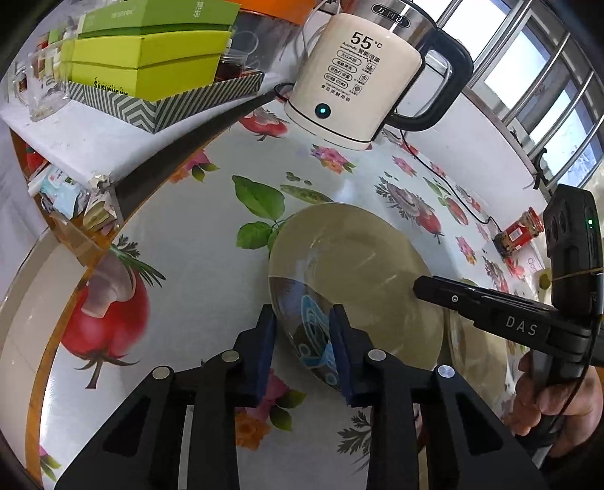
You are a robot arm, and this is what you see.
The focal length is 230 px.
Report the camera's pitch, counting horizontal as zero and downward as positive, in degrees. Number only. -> 49
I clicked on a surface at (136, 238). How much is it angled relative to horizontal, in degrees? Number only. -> 0
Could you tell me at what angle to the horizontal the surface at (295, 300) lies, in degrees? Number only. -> 13
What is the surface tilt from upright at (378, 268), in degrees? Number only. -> 81
